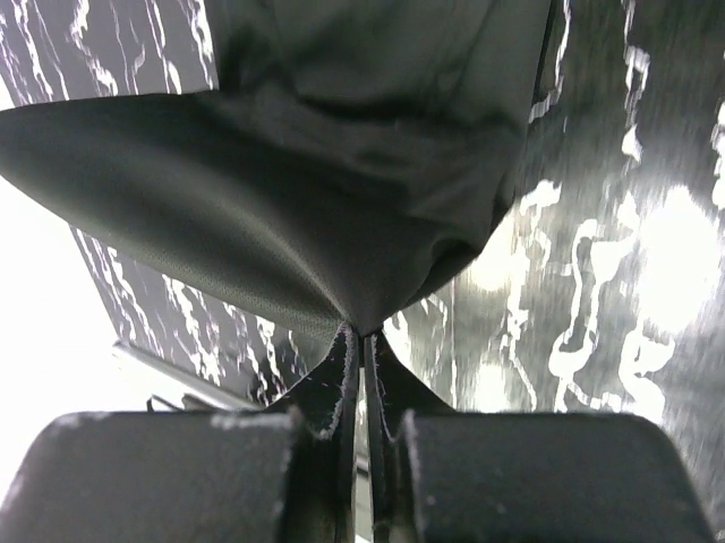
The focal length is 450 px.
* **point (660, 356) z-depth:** 0.243 meters
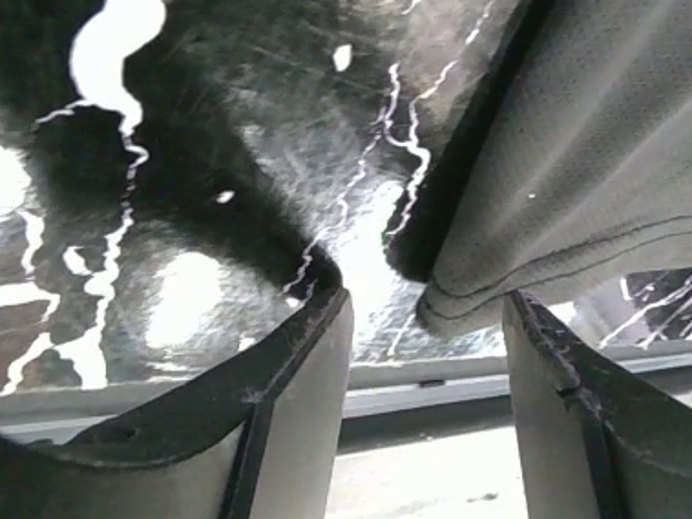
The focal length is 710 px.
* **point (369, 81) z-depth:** 0.109 meters
